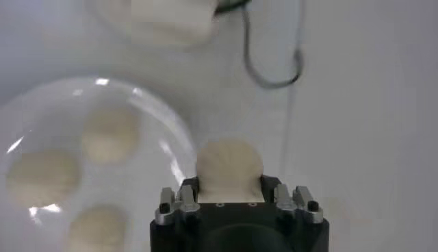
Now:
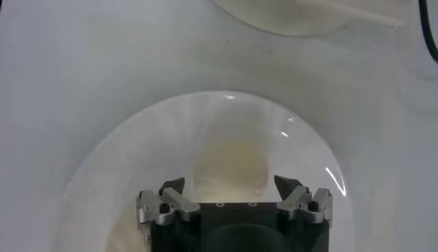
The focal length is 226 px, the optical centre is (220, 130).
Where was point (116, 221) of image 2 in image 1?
[19, 161]
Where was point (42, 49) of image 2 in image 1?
out of view
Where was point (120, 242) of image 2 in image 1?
[22, 176]
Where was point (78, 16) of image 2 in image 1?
out of view
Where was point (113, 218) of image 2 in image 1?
[16, 158]
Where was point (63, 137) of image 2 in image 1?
out of view
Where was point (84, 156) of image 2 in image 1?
out of view
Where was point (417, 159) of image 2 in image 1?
[262, 131]
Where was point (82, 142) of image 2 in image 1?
out of view
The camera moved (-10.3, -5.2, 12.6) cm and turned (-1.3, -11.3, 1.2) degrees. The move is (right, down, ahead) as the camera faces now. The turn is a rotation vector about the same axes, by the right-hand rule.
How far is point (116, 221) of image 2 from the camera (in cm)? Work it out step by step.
Same point in image 1: (19, 161)
Lens distortion: small
Without the rotation = (19, 161) rotated by (1.3, 11.3, -1.2) degrees = (89, 155)
Disparity in y = 155 − 221 = -66 px
Pixels from centre = 155 − 130 = 25 px
Depth = (focal length × move down − pixels from centre × move ahead) ÷ disparity = (226 × (-5.2) − 25 × 12.6) ÷ (-66) = (-1175.2 − 315) ÷ (-66) = -1490.2 ÷ (-66) = 22.6 cm
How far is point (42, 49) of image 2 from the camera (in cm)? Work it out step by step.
Same point in image 1: out of view, so can't triangulate
Depth ≈ 21.7 cm
